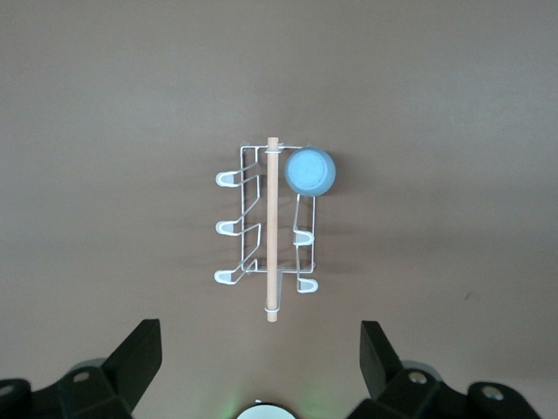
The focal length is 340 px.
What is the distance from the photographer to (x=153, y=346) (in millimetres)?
145

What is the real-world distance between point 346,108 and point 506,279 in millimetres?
436

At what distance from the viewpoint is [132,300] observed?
0.667m

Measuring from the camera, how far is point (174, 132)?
597 mm

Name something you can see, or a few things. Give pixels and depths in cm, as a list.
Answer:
- cup [311,172]: 44.3 cm

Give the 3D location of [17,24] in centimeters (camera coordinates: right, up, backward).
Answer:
(-44.9, 32.0, -57.2)

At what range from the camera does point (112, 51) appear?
575 mm

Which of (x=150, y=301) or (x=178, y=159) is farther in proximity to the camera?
(x=150, y=301)

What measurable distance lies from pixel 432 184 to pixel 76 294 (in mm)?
713

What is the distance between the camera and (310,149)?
0.445 meters

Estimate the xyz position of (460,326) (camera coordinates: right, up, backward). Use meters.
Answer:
(0.346, -0.218, -0.647)

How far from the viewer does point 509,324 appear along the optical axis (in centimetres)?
64.2

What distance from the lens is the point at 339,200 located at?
0.610 m

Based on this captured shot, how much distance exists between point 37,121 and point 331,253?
23.02 inches

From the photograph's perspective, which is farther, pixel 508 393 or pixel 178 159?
pixel 178 159

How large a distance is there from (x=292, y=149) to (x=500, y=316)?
1.663ft

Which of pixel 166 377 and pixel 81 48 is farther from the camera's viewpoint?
pixel 166 377

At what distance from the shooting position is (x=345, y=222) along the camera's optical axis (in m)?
0.617
